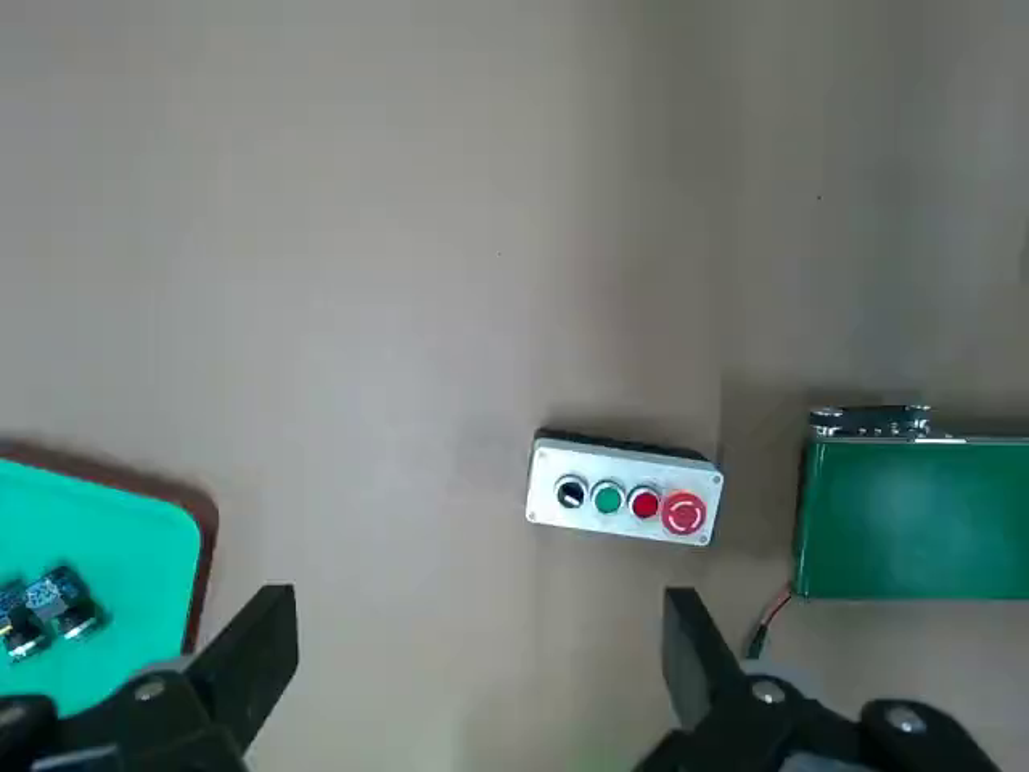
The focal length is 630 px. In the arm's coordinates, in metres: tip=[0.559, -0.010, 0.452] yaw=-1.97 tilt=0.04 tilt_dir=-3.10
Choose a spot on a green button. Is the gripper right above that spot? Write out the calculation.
Green button: at (608, 497)
Spot straight below the gripper: (507, 369)
Error right in the picture ≈ 0.089 m
Error up in the picture ≈ -0.105 m
Picture right, in the arm's axes = (cos(yaw), sin(yaw)) = (cos(-1.97), sin(-1.97)) = (-0.389, -0.921)
Picture up, in the arm's axes = (-sin(yaw), cos(yaw)) = (0.921, -0.389)
Move = error right × picture right + error up × picture up = 0.089 × (-0.389, -0.921) + (-0.105) × (0.921, -0.389) = (-0.131, -0.041) m
Goal = tip + move = (0.559, -0.010) + (-0.131, -0.041) = (0.428, -0.051) m
Length of the move = √((-0.131)² + (-0.041)²) = 0.137 m
Lined up (within 0.02 m)? 0.137 ≥ 0.02, so no
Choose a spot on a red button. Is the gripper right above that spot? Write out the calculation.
Red button: at (684, 513)
Spot straight below the gripper: (507, 369)
Error right in the picture ≈ 0.153 m
Error up in the picture ≈ -0.117 m
Picture right, in the arm's axes = (cos(yaw), sin(yaw)) = (cos(-1.97), sin(-1.97)) = (-0.389, -0.921)
Picture up, in the arm's axes = (-sin(yaw), cos(yaw)) = (0.921, -0.389)
Move = error right × picture right + error up × picture up = 0.153 × (-0.389, -0.921) + (-0.117) × (0.921, -0.389) = (-0.167, -0.095) m
Goal = tip + move = (0.559, -0.010) + (-0.167, -0.095) = (0.392, -0.105) m
Length of the move = √((-0.167)² + (-0.095)²) = 0.192 m
Lined up (within 0.02 m)? 0.192 ≥ 0.02, so no
